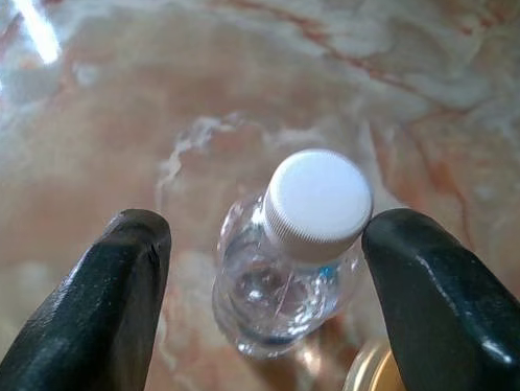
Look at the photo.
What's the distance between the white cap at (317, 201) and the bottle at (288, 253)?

1.7 centimeters or so.

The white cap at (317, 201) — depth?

It's roughly 11.4 centimeters from the lens.

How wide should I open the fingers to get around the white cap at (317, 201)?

Around 2.7 centimeters across.

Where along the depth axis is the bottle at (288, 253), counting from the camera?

The depth is 12.0 centimeters.

